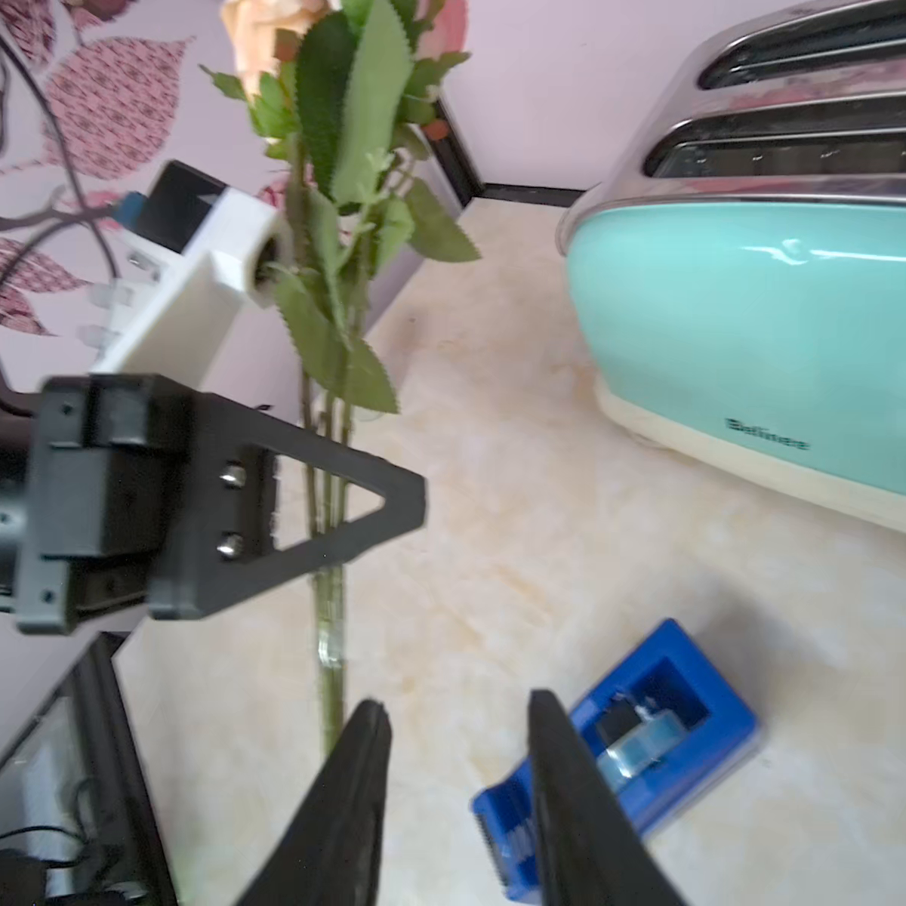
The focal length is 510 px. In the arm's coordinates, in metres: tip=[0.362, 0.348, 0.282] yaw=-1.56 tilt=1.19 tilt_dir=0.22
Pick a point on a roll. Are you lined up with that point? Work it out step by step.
Roll: at (640, 745)
Going straight down, the gripper lands at: (669, 819)
Gap right in the image: about -0.001 m
Gap up in the image: about 0.025 m
Image right, in the arm's axes = (cos(yaw), sin(yaw)) = (cos(-1.56), sin(-1.56)) = (0.011, -1.000)
Image up, in the arm's axes = (-sin(yaw), cos(yaw)) = (1.000, 0.011)
Move = gap right * image right + gap up * image up = -0.001 * (0.011, -1.000) + 0.025 * (1.000, 0.011) = (0.025, 0.001) m
Goal = tip + move = (0.362, 0.348) + (0.025, 0.001) = (0.387, 0.349) m
Length of the move = sqrt(0.025^2 + 0.001^2) = 0.025 m
Lined up (within 0.02 m)? 0.025 >= 0.02, so no
